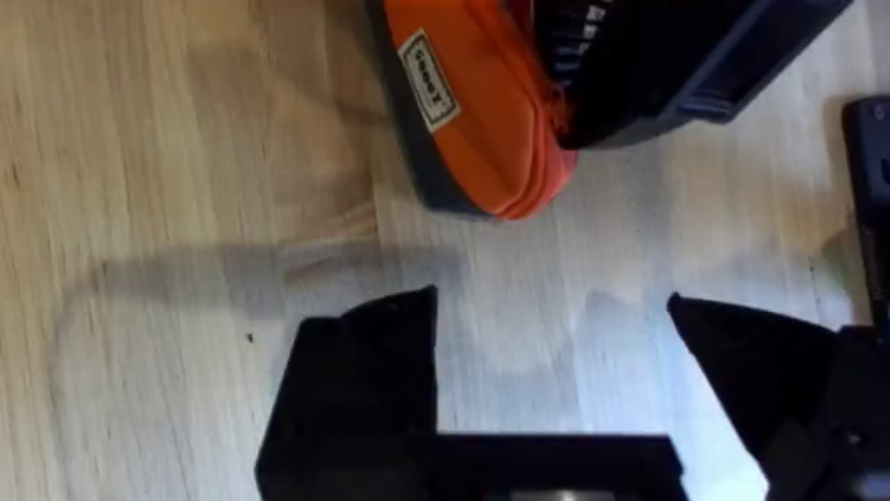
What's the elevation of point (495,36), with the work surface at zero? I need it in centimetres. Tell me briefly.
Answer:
Its height is 7.1 cm.
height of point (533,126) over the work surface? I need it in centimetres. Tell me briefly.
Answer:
It's 6.9 cm up.
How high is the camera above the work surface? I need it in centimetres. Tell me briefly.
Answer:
The camera is at 24.7 cm.
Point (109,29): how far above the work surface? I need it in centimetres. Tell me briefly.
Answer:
Its height is 0.0 cm.
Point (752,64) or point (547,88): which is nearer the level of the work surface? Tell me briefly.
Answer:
Point (547,88) is lower.
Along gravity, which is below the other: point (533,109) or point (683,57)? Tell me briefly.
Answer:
Point (533,109) is lower.
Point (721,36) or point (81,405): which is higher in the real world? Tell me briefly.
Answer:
Point (721,36) is higher.
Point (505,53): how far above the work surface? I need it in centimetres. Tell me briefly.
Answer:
Its height is 7.2 cm.
